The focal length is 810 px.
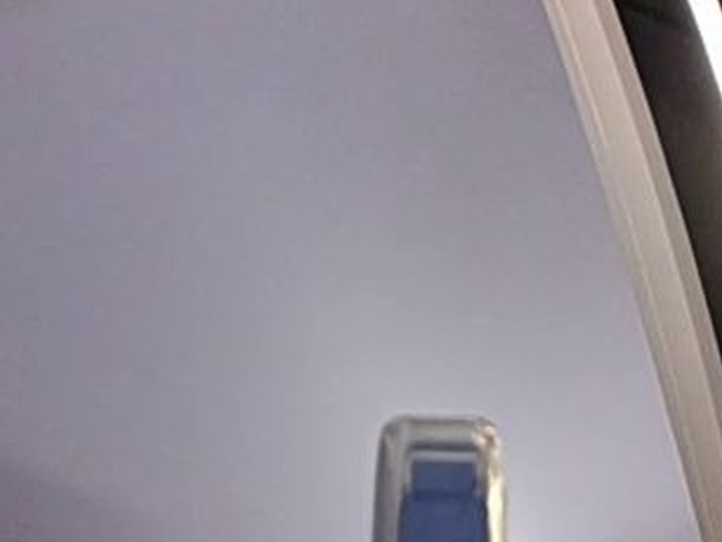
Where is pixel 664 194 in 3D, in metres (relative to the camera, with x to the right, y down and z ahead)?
(1.014, -0.255, 2.557)

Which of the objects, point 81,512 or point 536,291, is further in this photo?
point 536,291

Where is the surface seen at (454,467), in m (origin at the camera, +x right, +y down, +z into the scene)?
(0.009, 0.019, 0.074)

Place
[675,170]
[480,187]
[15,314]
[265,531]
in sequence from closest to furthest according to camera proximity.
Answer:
[15,314] → [265,531] → [480,187] → [675,170]

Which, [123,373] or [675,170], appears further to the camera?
[675,170]

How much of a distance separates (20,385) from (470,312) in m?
0.484

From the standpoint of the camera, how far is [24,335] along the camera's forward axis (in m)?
0.750

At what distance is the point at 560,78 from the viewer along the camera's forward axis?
92.4 cm

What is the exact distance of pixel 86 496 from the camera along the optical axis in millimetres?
760

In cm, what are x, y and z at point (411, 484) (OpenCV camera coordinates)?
(0.5, 2.0, 7.3)

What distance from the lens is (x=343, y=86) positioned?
852mm

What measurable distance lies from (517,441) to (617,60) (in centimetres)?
198.1

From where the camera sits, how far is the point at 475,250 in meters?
0.886

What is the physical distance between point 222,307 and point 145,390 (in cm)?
11.5

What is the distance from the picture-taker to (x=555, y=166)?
918mm

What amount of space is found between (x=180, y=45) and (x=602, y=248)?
53.7 cm

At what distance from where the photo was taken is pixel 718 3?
1.930 metres

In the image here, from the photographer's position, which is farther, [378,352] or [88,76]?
[378,352]

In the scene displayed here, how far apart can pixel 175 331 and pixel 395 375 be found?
0.236 meters

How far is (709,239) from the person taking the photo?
8.857ft

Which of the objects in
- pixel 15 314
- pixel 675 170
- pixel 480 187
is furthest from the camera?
pixel 675 170

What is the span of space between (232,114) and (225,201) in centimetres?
9.1

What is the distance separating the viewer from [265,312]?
32.29 inches
